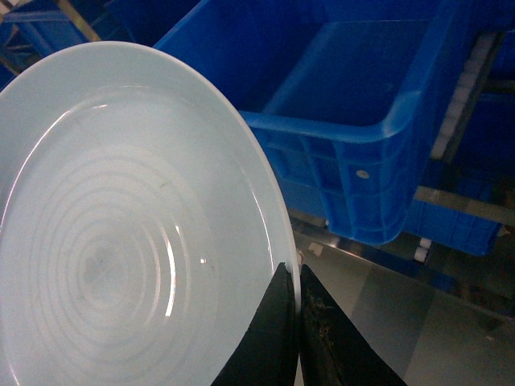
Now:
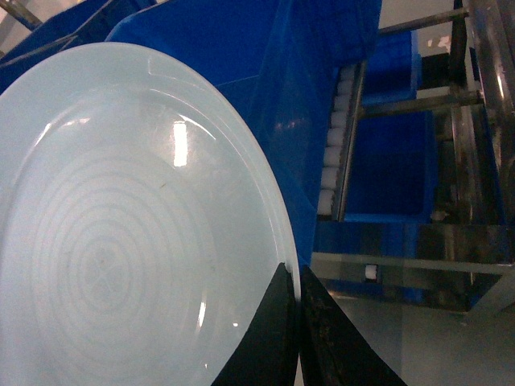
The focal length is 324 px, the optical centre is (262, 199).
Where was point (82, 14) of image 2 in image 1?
out of view
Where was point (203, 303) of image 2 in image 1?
moved
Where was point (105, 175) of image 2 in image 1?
moved
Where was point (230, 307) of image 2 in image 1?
moved
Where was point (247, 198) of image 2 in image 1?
moved
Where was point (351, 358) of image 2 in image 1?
on the gripper
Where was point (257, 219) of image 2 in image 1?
moved
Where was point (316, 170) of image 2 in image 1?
[441, 113]
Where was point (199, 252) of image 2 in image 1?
moved
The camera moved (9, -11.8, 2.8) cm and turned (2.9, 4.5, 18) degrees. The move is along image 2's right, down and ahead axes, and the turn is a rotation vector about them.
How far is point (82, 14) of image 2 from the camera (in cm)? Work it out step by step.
Match in image 1: out of view, so can't triangulate
Depth by eye ≈ 100.3 cm
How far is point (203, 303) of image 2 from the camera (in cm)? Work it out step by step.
Match in image 1: it moved, so can't triangulate
Depth by eye ≈ 11.5 cm
